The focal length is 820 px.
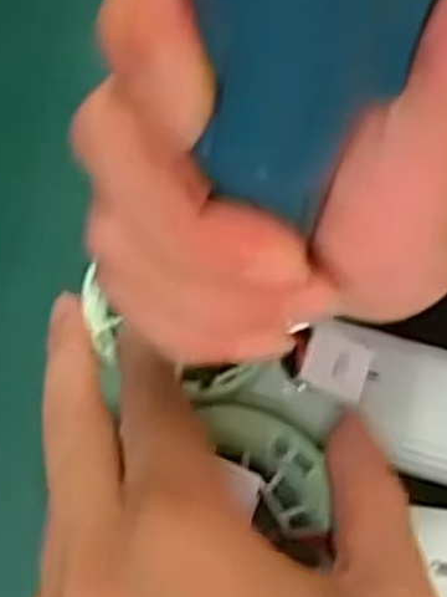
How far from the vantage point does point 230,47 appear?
0.427ft

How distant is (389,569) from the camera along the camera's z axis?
213 millimetres

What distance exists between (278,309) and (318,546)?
8.6 cm

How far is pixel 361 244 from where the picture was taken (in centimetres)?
17.9

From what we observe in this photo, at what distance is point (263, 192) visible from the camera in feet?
0.516

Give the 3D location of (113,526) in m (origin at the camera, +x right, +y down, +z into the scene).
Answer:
(-0.025, 0.049, 0.190)

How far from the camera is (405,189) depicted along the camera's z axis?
0.547 ft

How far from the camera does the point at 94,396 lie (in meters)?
0.231

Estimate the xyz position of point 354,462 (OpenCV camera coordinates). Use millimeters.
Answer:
(35, 43, 245)

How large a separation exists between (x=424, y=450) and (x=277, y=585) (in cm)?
9.8

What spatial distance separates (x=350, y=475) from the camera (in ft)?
0.792

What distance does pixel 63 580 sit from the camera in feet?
0.663

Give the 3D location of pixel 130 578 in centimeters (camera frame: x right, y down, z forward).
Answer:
(-2.1, 5.7, 18.5)

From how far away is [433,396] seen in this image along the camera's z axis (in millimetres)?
273
